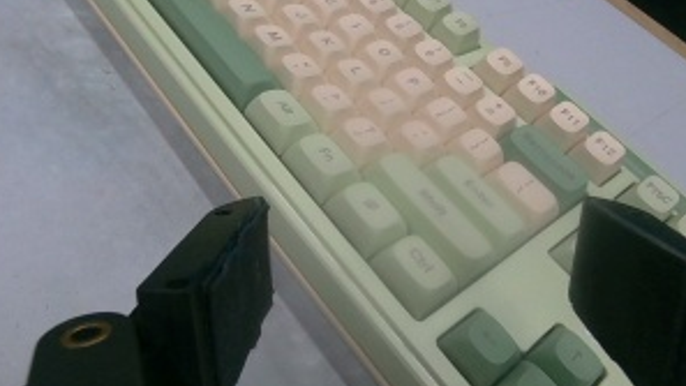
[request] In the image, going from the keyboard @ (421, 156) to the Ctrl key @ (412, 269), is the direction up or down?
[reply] Down
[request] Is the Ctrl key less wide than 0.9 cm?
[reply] No
